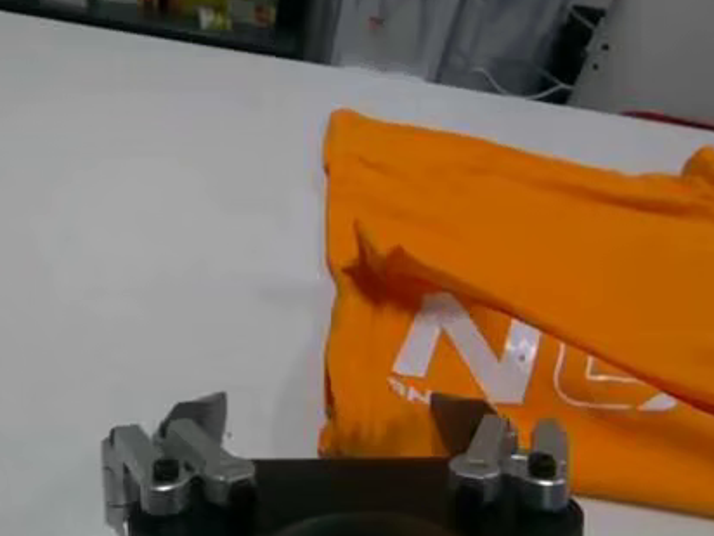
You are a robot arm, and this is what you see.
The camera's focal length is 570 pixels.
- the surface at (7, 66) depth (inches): 16.2
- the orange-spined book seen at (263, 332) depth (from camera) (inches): not in frame
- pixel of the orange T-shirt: (581, 294)
